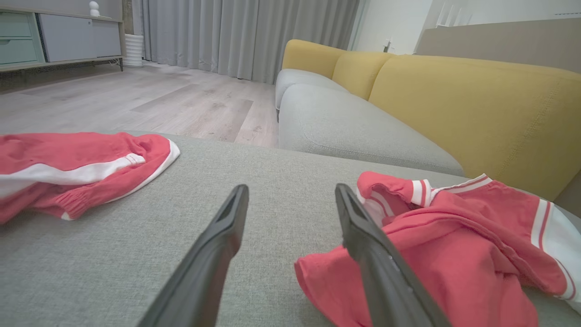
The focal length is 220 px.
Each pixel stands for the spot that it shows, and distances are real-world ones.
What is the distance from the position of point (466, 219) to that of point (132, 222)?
11.46 inches

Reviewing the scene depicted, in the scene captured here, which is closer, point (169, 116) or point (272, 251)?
point (272, 251)

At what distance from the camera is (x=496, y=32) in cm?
102.1

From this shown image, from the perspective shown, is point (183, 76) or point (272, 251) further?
point (183, 76)

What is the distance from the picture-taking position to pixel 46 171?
0.183m

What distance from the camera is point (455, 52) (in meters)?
1.270

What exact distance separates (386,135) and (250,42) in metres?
3.172

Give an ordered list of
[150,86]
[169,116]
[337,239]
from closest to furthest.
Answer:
[337,239] → [169,116] → [150,86]

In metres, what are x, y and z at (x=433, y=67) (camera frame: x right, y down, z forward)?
(0.666, -0.499, 1.017)

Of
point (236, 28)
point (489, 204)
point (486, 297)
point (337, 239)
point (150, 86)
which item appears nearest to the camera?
point (486, 297)

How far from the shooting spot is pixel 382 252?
7.1cm

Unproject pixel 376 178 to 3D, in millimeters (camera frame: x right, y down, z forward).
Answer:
(91, 5, 236)

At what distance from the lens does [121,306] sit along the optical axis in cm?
14.5

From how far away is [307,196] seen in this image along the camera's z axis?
28.8 centimetres

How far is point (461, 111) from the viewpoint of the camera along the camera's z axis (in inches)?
31.70

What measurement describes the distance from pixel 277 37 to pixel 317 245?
3.629 metres

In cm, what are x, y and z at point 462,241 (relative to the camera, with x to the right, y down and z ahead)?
(13.4, 5.3, 16.9)

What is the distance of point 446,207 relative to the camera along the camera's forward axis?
186 millimetres

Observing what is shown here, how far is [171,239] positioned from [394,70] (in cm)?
150.8

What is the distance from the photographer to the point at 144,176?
0.253 meters

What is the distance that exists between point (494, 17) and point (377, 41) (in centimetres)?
116.6

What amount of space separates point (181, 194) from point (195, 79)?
9.403 feet
